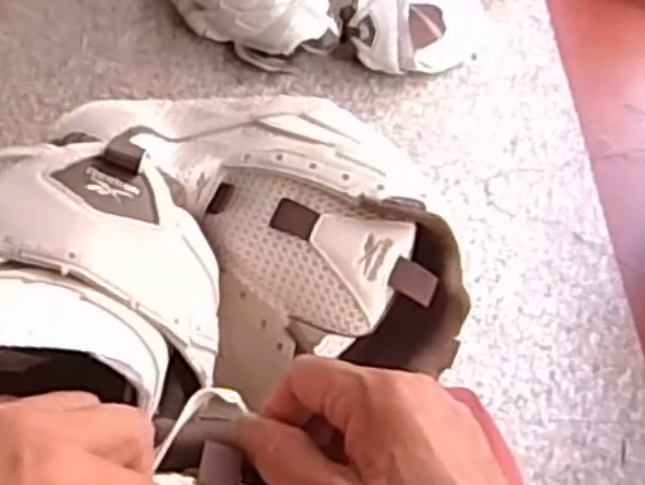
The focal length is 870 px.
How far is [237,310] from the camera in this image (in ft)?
1.324

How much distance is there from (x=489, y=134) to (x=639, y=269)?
0.914ft

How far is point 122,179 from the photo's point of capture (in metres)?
0.358

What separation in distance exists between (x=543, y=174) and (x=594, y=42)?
1.233ft

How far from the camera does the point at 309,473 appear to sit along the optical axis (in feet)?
0.985

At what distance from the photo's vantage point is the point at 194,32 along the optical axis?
1325mm

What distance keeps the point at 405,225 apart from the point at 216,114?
116mm

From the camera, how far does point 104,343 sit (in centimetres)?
30.9

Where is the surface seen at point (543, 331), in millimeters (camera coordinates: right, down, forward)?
(265, 107, 1044)

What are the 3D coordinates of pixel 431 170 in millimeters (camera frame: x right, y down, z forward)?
(147, -96, 1189)

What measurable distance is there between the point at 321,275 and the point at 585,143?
990 millimetres

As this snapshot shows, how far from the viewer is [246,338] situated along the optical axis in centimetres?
40.1

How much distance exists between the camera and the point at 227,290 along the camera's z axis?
0.404m

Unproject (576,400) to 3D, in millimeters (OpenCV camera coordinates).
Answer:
(289, 180, 990)

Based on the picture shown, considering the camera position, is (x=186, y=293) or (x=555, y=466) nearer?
(x=186, y=293)

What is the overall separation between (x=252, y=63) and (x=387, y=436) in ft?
3.429

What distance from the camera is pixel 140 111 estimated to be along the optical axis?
0.431 meters

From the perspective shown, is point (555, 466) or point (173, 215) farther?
point (555, 466)

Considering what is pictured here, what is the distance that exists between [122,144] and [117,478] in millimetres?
148

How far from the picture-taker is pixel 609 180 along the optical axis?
123.9 centimetres
